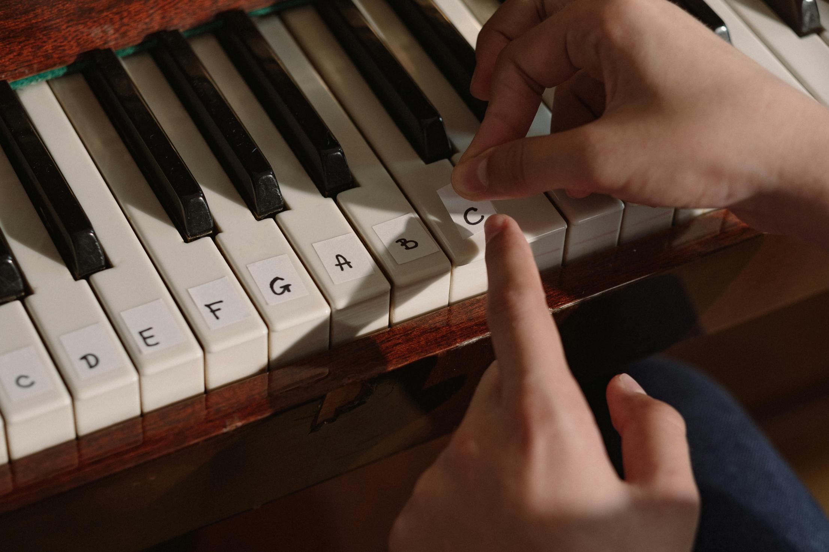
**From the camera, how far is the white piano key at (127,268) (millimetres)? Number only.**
478

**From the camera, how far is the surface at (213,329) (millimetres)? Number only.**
461

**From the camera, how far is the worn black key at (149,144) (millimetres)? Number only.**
503

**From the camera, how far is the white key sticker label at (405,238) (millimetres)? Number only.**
494

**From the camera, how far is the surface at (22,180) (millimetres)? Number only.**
499

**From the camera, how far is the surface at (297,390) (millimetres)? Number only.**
481

